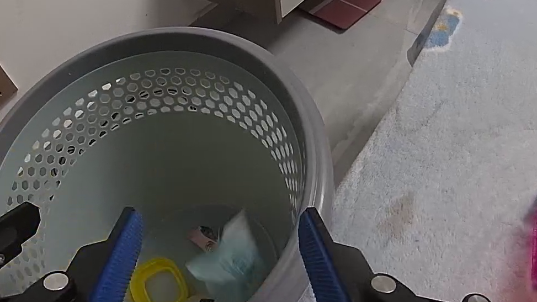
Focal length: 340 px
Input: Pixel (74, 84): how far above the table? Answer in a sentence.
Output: Relative to the table, the height of pixel (74, 84) is 0mm.
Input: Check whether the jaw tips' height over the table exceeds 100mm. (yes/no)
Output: no
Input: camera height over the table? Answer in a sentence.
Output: The lens's height over the table is 173mm.
